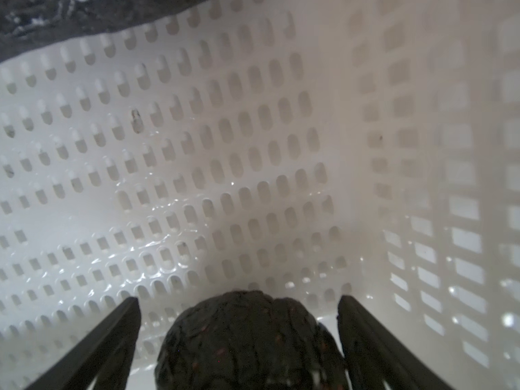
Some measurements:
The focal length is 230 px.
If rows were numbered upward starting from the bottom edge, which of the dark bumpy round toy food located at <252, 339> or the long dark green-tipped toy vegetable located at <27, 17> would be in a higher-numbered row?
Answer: the long dark green-tipped toy vegetable
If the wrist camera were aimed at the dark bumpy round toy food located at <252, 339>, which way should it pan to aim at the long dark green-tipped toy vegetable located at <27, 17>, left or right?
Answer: left
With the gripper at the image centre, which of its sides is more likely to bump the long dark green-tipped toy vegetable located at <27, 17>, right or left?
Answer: left
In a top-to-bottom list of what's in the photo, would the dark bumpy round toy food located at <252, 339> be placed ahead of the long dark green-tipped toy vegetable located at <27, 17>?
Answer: no
